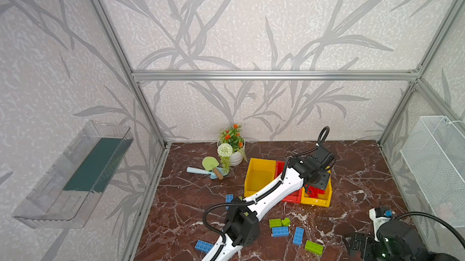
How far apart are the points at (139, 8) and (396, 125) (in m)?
1.195
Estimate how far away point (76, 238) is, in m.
0.710
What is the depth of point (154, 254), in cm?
86.6
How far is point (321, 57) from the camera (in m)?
0.931
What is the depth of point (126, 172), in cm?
96.5
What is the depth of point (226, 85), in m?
1.017
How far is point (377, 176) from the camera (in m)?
1.099
